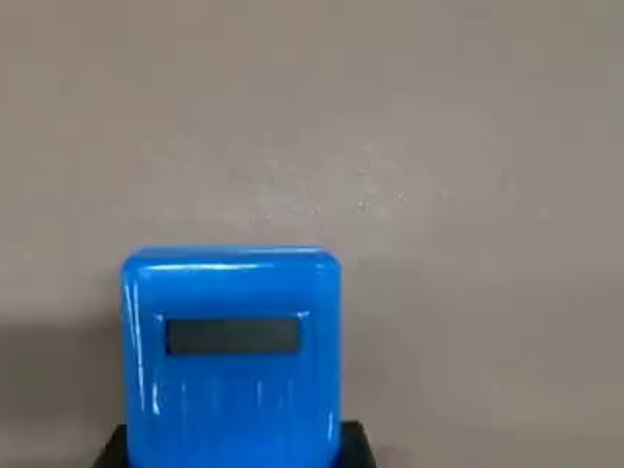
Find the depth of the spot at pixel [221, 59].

Approx. 18.5 cm.

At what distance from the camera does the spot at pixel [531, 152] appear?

Approx. 19.8 cm.

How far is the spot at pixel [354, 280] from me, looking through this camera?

Approx. 18.6 cm.

